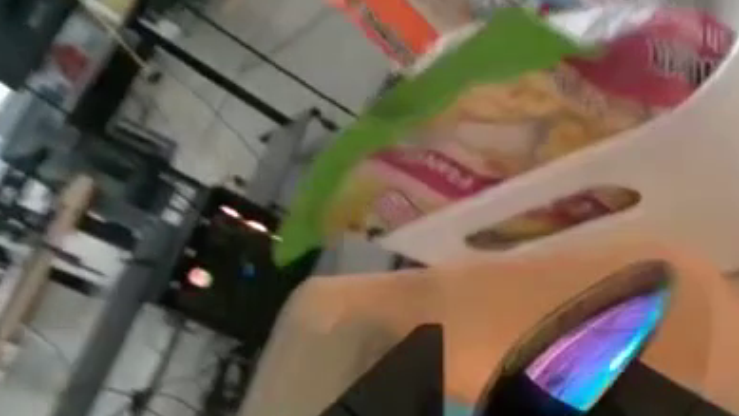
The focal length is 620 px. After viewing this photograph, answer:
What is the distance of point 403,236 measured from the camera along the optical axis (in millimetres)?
194

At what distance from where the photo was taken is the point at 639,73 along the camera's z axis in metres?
0.118

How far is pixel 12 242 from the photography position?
260.1 cm

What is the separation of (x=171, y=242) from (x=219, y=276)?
21.9 centimetres

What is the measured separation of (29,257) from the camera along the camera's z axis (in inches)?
87.26

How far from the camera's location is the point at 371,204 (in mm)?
183

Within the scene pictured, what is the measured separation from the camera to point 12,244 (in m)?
2.601

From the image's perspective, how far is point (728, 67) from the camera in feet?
0.402

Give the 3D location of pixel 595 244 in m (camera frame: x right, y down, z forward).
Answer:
(0.068, 0.011, 0.180)

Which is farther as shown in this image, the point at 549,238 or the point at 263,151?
the point at 263,151

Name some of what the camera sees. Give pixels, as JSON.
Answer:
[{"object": "iridescent metal spoon", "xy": [568, 369]}]

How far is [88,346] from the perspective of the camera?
2.287m

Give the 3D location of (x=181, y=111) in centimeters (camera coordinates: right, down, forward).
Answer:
(-100.1, -51.9, 345.5)

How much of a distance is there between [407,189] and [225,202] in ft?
7.331

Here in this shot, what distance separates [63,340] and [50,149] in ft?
3.465

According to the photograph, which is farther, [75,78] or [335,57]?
[335,57]

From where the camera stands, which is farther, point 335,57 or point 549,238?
point 335,57

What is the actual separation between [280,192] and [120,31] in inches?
35.32
